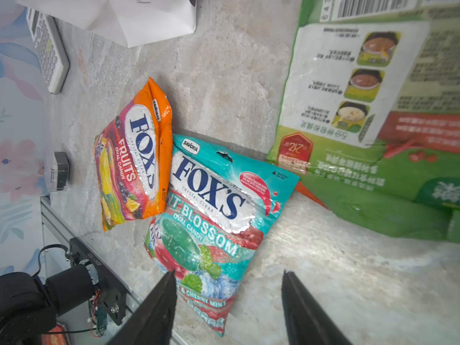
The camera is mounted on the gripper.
[request] After rotating the image a quarter turn to the right, would the shiny orange snack packet at pixel column 134, row 144 sit above or below the green packet at pixel column 396, row 135?
a: below
b: above
[reply] b: above
[request] If the green packet at pixel column 396, row 135 were knocked directly away from the shiny orange snack packet at pixel column 134, row 144, would it slide toward the left or right edge of the picture?
a: right
b: left
[reply] a: right
[request] Compared with the shiny orange snack packet at pixel column 134, row 144, does the green packet at pixel column 396, row 135 need the focus ring turned more toward minimum focus?
a: no
b: yes
[reply] b: yes
[request] Suppose a depth-based mist overlay is applied to the picture. Which of the green packet at pixel column 396, row 135 or the shiny orange snack packet at pixel column 134, row 144 would be hidden less by the mist?
a: the shiny orange snack packet
b: the green packet
[reply] b: the green packet
